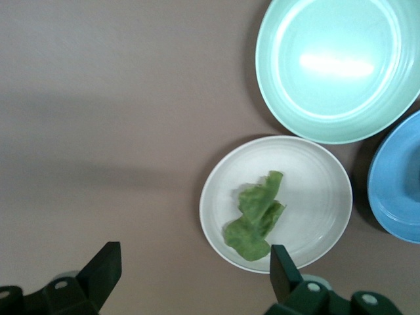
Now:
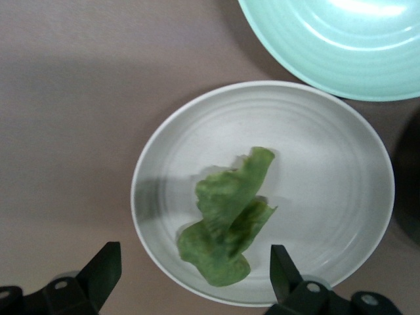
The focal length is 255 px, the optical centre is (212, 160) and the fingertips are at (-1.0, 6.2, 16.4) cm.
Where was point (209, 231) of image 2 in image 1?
[249, 220]
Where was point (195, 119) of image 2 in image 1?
[237, 156]
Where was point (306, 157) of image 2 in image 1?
[301, 176]
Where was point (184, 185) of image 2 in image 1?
[228, 196]
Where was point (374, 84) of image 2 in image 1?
[334, 134]
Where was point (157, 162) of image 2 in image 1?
[213, 183]
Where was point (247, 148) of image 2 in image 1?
[266, 171]
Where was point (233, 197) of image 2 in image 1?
[262, 200]
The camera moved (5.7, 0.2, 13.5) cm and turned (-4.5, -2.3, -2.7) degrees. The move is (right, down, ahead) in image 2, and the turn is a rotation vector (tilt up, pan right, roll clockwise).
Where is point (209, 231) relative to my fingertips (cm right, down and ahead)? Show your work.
In image 1: (249, 220)
Lens distortion: small
Without the rotation = (249, 220) rotated by (4.5, 2.3, 2.7) degrees = (256, 201)
Shift in x = 256 − 209 = 47 px
Pixels from centre = 256 − 212 = 44 px
Depth = (focal length × move right − pixels from centre × move ahead) ÷ shift = (255 × 5.7 − 44 × 13.5) ÷ 47 = (1453.5 − 594) ÷ 47 = 859.5 ÷ 47 = 18.3 cm
Right of the camera = (x − centre x) × depth ÷ focal length = (209 − 212) × 18.3 ÷ 255 = -0.2 cm
Down from the camera = (y − centre y) × depth ÷ focal length = (231 − 160) × 18.3 ÷ 255 = 5.1 cm
From the fingertips = (right, down, depth) − fingertips = (-0.2, 5.1, 18.3) − (-1.0, 6.2, 16.4) = (0.8, -1.1, 1.9) cm
Would closing now pinch that exact spot? no
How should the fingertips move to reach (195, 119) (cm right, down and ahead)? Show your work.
In image 1: (237, 156)
Lens distortion: small
Without the rotation = (237, 156) rotated by (4.5, 2.3, 2.7) degrees = (248, 137)
Shift in x = 248 − 195 = 53 px
Pixels from centre = 248 − 212 = 36 px
Depth = (focal length × move right − pixels from centre × move ahead) ÷ shift = (255 × 5.7 − 36 × 13.5) ÷ 53 = (1453.5 − 486) ÷ 53 = 967.5 ÷ 53 = 18.3 cm
Right of the camera = (x − centre x) × depth ÷ focal length = (195 − 212) × 18.3 ÷ 255 = -1.2 cm
Down from the camera = (y − centre y) × depth ÷ focal length = (119 − 160) × 18.3 ÷ 255 = -2.9 cm
From the fingertips = (right, down, depth) − fingertips = (-1.2, -2.9, 18.3) − (-1.0, 6.2, 16.4) = (-0.2, -9.1, 1.9) cm
Would closing now pinch that exact spot? no
